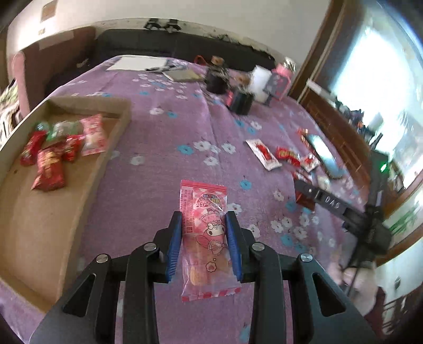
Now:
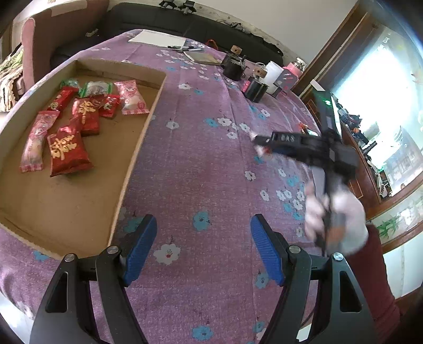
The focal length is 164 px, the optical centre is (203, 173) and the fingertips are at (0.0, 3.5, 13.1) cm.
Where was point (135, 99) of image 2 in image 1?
[95, 137]
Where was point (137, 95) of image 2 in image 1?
[99, 132]
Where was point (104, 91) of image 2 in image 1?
[68, 131]
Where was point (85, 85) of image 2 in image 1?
[52, 127]
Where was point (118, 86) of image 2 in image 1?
[83, 123]
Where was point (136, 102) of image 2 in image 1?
[96, 139]
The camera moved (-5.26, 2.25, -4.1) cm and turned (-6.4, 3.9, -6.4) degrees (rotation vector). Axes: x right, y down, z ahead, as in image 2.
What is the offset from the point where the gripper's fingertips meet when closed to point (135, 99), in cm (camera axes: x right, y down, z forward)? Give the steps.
In image 1: (95, 137)
Lens distortion: too large to triangulate
Estimated depth ~ 20.9 cm
Right of the camera ~ -10.1 cm
Down from the camera ~ -10.9 cm
Offset = (right, down, depth) - fingertips = (-10.1, -10.9, 20.9) - (0.0, 3.5, 13.1) = (-10.1, -14.4, 7.8) cm
Would the fingertips close on that exact spot? no
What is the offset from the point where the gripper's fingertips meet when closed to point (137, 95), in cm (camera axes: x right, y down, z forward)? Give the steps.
In image 1: (99, 132)
Lens distortion: too large to triangulate
Estimated depth ~ 21.5 cm
Right of the camera ~ -10.1 cm
Down from the camera ~ -11.9 cm
Offset = (right, down, depth) - fingertips = (-10.1, -11.9, 21.5) - (0.0, 3.5, 13.1) = (-10.1, -15.4, 8.4) cm
Would the fingertips close on that exact spot? no
